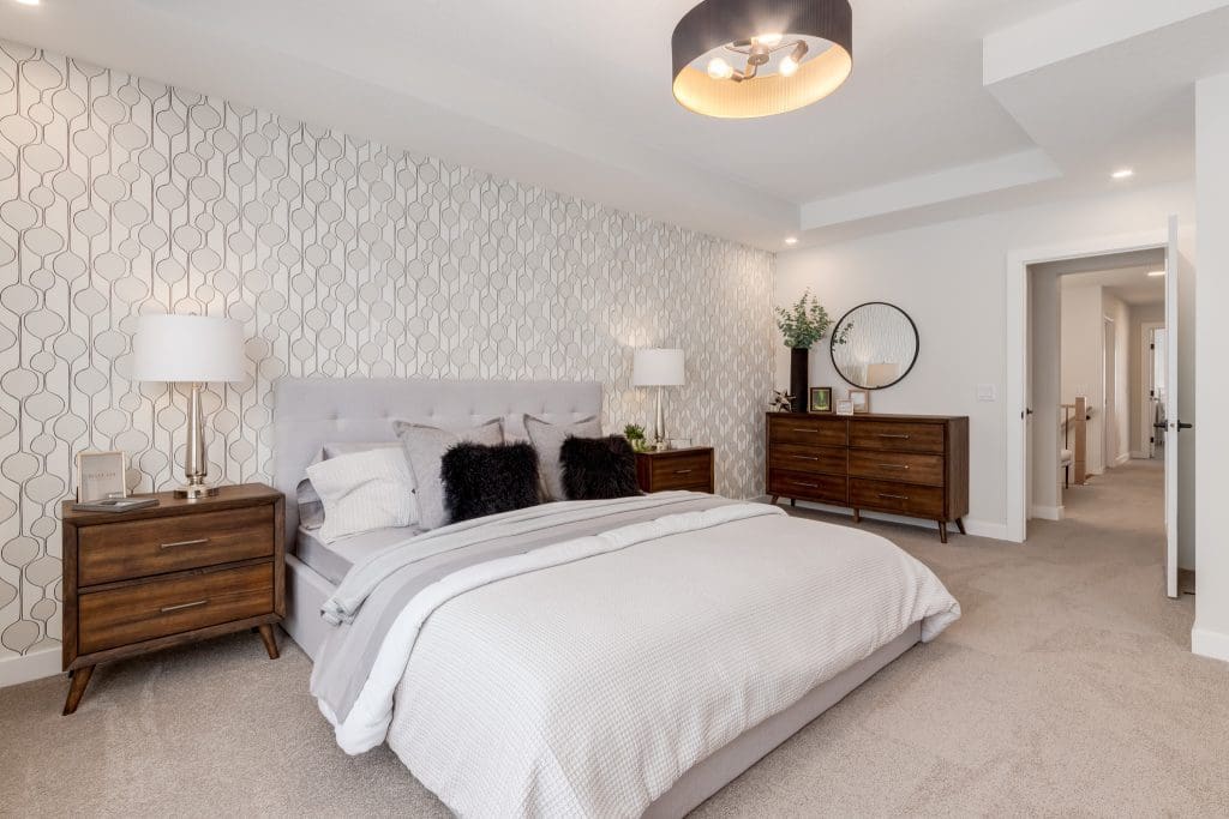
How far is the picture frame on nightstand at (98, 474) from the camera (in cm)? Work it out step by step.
Endpoints: (101, 451), (101, 501)
Physical span ≈ 19.3 cm
Span in pixels = 501 - 451 = 50 px
Focal length ≈ 630 px
Distance = focal length · physical span / span in pixels = 630 · 19.3 / 50 = 243.2 cm
